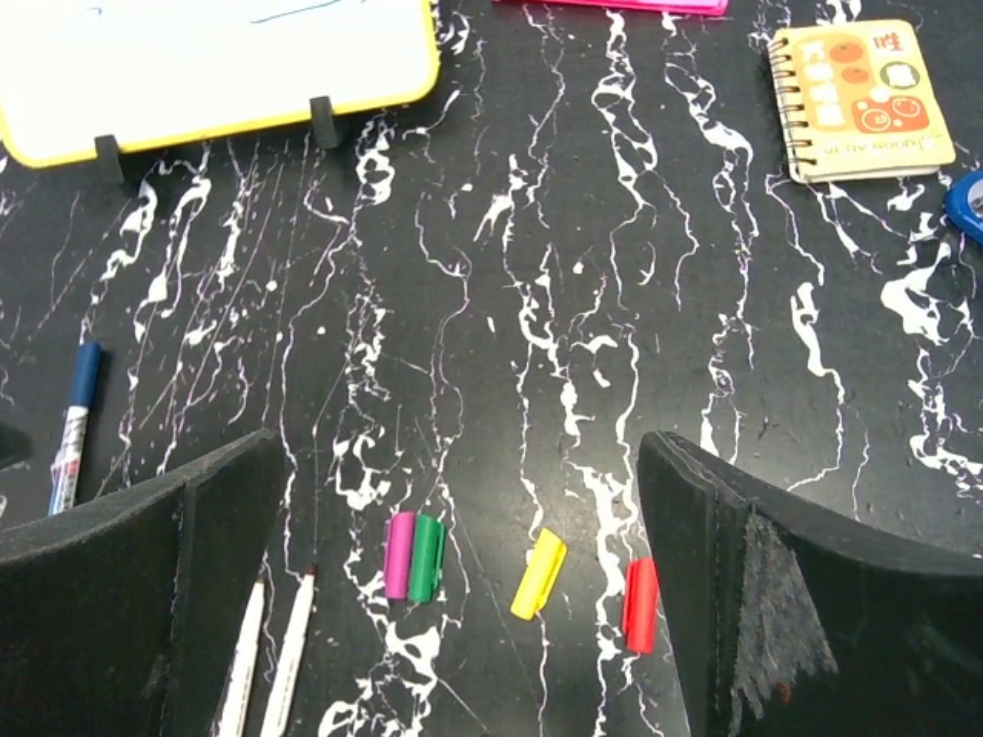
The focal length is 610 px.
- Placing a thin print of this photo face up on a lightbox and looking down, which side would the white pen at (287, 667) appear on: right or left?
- left
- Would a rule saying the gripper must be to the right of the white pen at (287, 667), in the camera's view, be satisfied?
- yes
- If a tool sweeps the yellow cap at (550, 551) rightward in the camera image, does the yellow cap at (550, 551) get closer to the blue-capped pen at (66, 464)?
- no
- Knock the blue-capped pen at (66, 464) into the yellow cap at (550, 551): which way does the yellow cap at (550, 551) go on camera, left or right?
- right
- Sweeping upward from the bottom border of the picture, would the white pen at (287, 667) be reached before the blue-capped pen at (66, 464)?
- yes
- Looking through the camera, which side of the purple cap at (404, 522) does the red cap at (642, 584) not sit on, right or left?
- left
